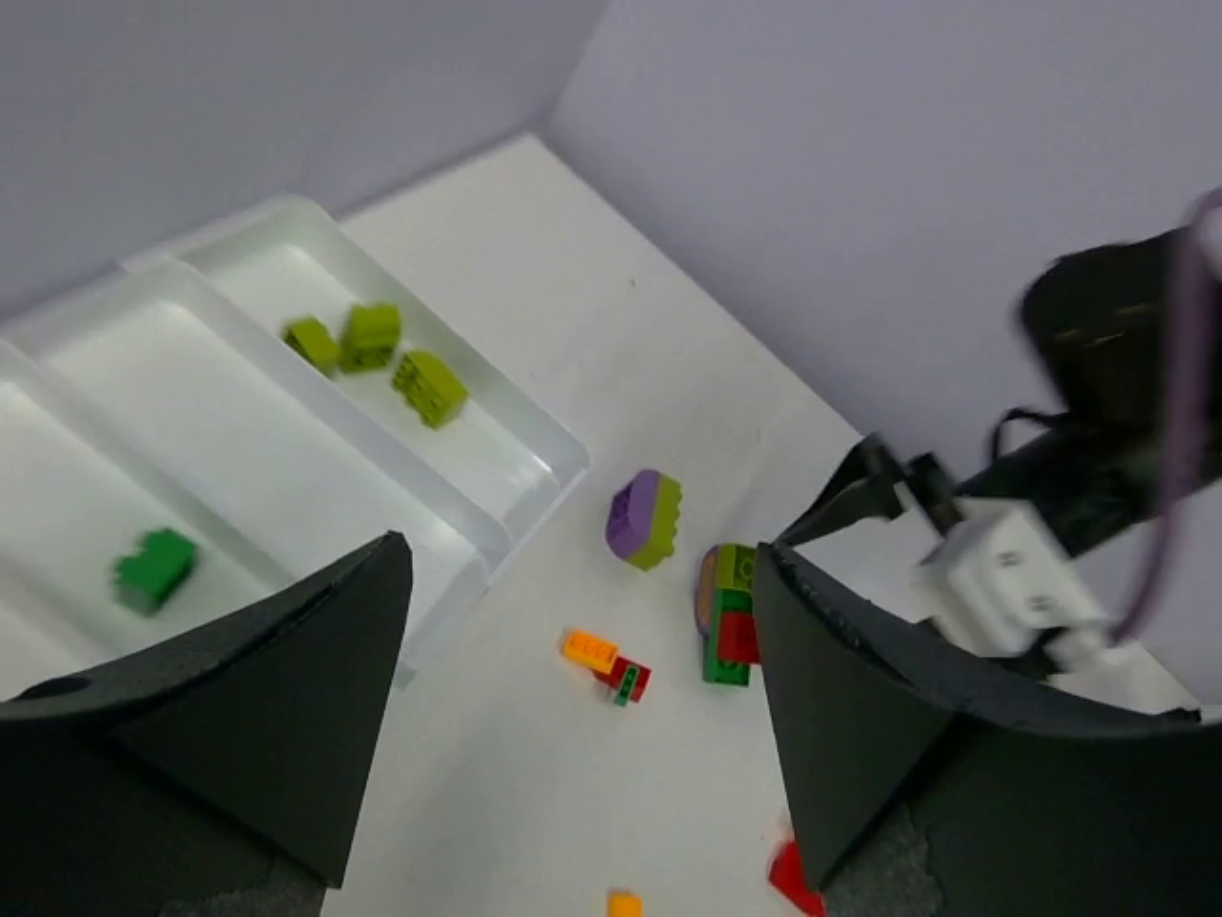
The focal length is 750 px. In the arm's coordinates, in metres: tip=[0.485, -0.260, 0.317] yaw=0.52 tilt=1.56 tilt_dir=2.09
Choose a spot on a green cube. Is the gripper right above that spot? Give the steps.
Green cube: at (426, 383)
Where the gripper would land: (319, 839)
Error right in the image ≈ -0.005 m, after correcting for the viewing angle (in raw pixels, the point is right of the landing spot)
Error up in the image ≈ 0.265 m
Image right, in the arm's axes = (cos(yaw), sin(yaw)) = (cos(0.52), sin(0.52)) = (0.868, 0.497)
Image up, in the arm's axes = (-sin(yaw), cos(yaw)) = (-0.497, 0.868)
Move = error right × image right + error up × image up = -0.005 × (0.868, 0.497) + 0.265 × (-0.497, 0.868) = (-0.136, 0.228) m
Target = tip + move = (0.485, -0.260) + (-0.136, 0.228) = (0.349, -0.032) m
Length of the move = √((-0.136)² + 0.228²) = 0.265 m
Lined up (within 0.02 m)? 0.265 ≥ 0.02, so no
